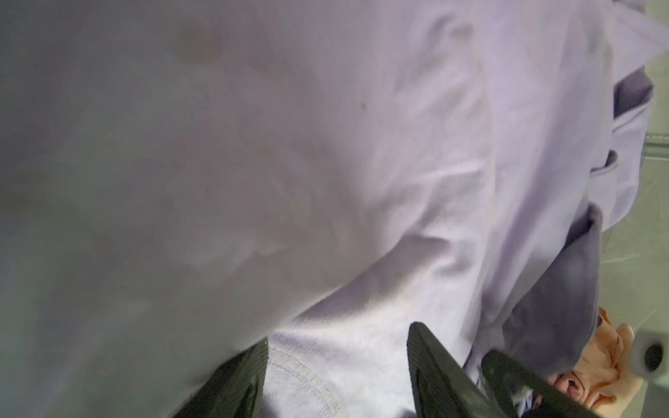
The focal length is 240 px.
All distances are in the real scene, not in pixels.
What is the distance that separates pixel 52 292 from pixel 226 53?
7.3cm

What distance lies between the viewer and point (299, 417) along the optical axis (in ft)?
0.394

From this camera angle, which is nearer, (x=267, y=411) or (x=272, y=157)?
(x=272, y=157)

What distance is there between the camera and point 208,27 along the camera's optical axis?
0.064 meters

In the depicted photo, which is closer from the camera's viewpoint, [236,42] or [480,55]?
[236,42]

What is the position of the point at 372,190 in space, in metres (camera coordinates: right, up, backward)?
(0.017, 0.008, -0.106)

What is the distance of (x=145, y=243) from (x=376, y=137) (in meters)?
0.084

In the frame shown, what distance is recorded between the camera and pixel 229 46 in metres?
0.067

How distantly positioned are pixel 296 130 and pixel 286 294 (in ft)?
0.190

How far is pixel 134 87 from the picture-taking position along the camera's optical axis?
0.060 metres

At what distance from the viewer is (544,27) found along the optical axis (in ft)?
0.431

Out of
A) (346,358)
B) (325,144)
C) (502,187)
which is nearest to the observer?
(325,144)

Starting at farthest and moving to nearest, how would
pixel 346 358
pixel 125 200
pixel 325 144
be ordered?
pixel 346 358
pixel 325 144
pixel 125 200

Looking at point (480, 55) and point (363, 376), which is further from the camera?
point (363, 376)

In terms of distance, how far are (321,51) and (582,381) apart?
1.561 ft

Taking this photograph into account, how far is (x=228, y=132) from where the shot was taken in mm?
74

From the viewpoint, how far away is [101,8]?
0.054 m

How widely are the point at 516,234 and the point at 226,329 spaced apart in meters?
0.208

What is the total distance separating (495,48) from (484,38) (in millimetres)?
11

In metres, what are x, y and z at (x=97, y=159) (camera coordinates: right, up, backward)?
(-0.058, 0.011, -0.060)

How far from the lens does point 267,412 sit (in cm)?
11.0

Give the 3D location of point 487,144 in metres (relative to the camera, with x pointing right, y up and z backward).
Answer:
(0.078, 0.031, -0.124)

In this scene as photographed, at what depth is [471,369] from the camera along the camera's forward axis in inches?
8.20
